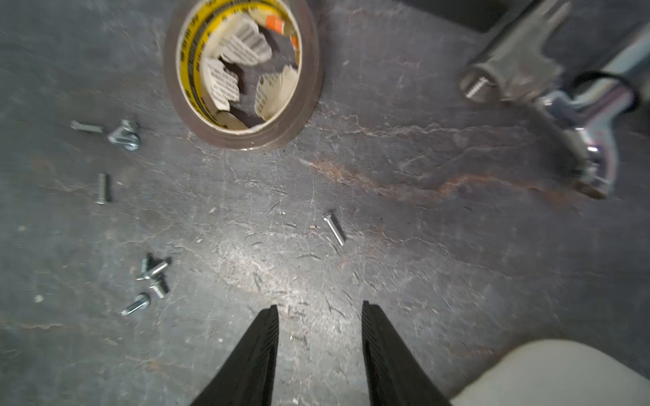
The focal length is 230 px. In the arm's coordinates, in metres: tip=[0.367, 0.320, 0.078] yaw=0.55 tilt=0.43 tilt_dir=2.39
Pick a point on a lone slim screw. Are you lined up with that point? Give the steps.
Lone slim screw: pixel (334, 229)
Going straight down, the gripper lands at: (332, 268)
Offset right in the picture: about 0.000 m
Offset up in the picture: about 0.026 m
Picture right, in the arm's axes = (cos(yaw), sin(yaw)) = (cos(0.55), sin(0.55)) = (0.853, 0.523)
Picture up, in the arm's axes = (-sin(yaw), cos(yaw)) = (-0.523, 0.853)
Move = offset right * picture right + offset up * picture up = 0.000 * (0.853, 0.523) + 0.026 * (-0.523, 0.853) = (-0.014, 0.022) m
New position = tip + move = (0.367, 0.320) + (-0.014, 0.022) = (0.353, 0.342) m
Length of the move = sqrt((-0.014)^2 + 0.022^2) = 0.026 m
Lined up (within 0.02 m)? 0.026 >= 0.02, so no
